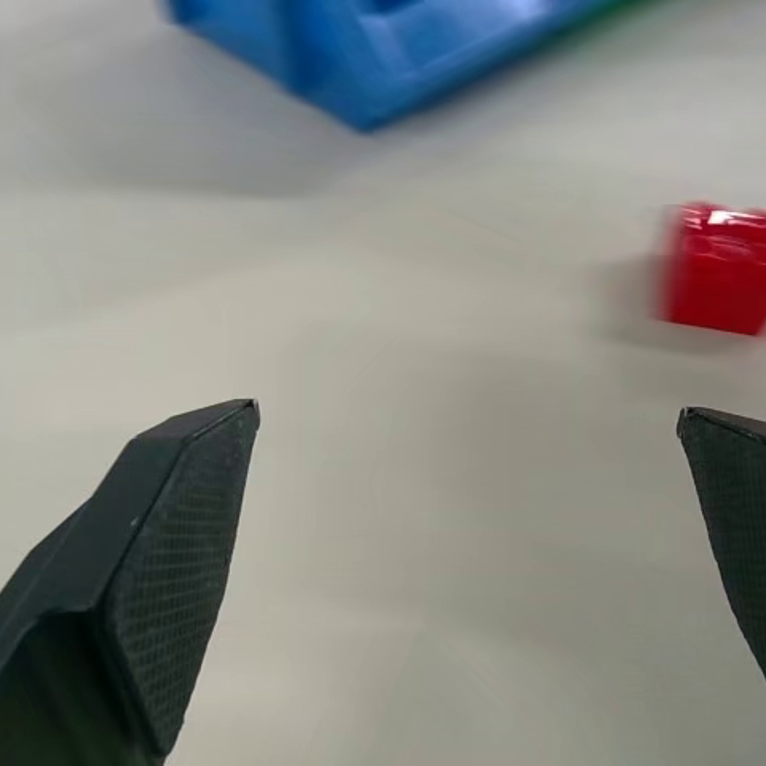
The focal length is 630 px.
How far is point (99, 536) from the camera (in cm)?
6.2
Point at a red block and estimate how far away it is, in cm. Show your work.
Pixel: (728, 256)
Edge pixels: (718, 328), (735, 211)
Apparent span = √((735 - 718)² + (328 - 211)²) = 118 px
Actual span ≈ 3.3 cm
Distance = focal length · actual span / apparent span = 630 · 3.3 / 118 = 17.6 cm
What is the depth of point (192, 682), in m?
0.07
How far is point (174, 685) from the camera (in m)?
0.07
